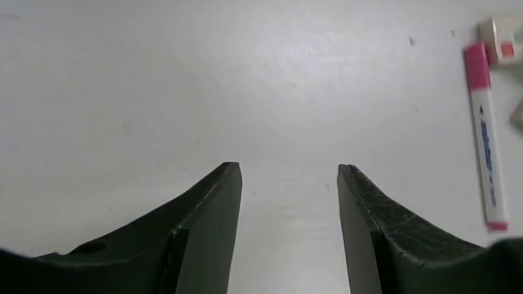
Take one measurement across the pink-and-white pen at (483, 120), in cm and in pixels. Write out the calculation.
Actual size ≈ 12.0 cm
Edges: (474, 45), (497, 230)
Apparent size = √((497 − 474)² + (230 − 45)²) = 186 px
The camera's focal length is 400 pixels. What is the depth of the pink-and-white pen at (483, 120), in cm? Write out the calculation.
Distance = focal length × actual size / apparent size = 400 × 12.0 / 186 = 25.8 cm
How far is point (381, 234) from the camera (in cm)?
8.1
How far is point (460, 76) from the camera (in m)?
0.264
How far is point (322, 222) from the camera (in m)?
0.240
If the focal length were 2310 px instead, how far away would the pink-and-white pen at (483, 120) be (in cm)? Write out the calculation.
Distance = focal length × actual size / apparent size = 2310 × 12.0 / 186 = 149.0 cm
